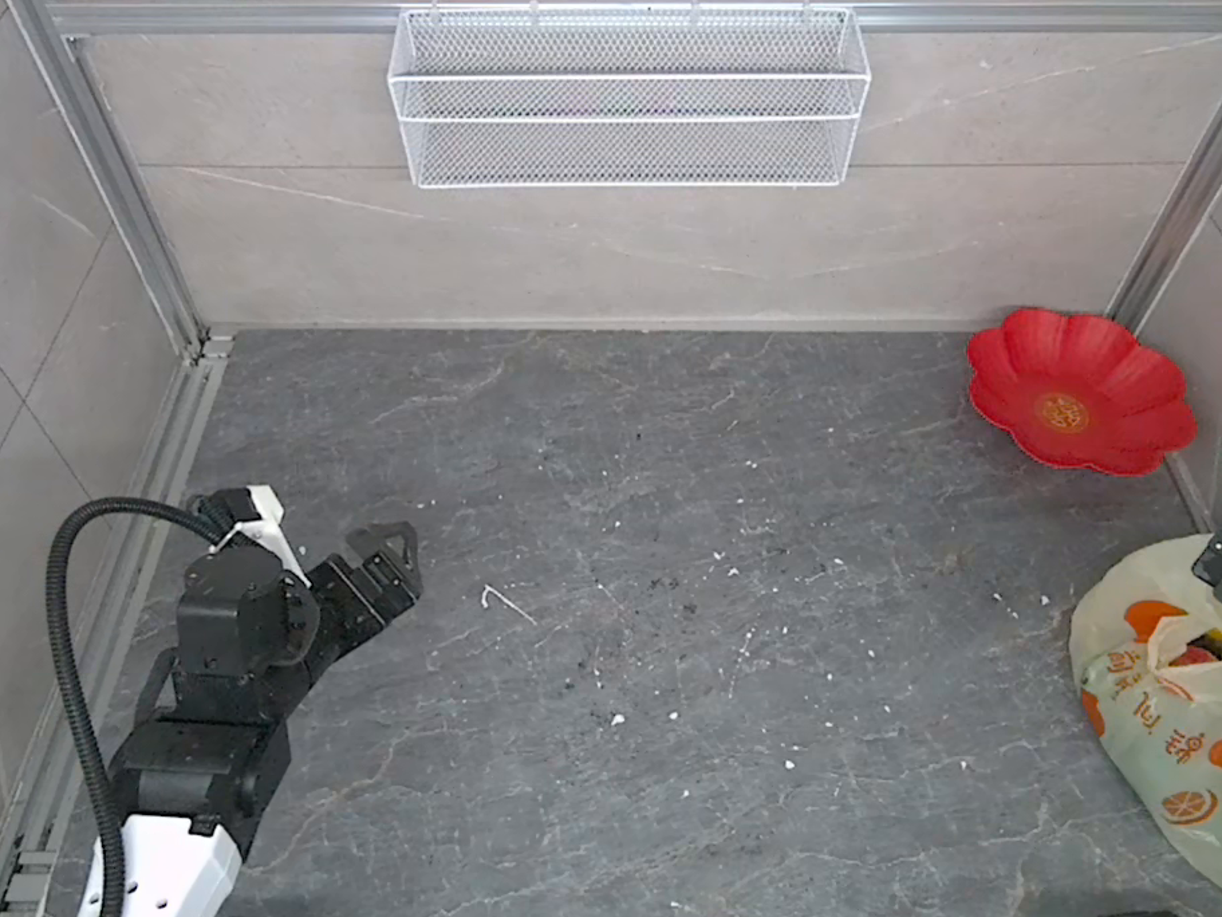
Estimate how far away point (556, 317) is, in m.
1.255
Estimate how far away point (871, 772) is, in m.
0.882
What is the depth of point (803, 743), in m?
0.896
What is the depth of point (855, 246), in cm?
117.0
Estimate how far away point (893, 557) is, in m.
1.026
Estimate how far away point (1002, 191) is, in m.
1.105
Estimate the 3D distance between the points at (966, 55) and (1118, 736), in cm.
66.6
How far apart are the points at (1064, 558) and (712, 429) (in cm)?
39.9
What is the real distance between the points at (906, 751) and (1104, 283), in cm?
68.1
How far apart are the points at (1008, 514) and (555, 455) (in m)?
0.502
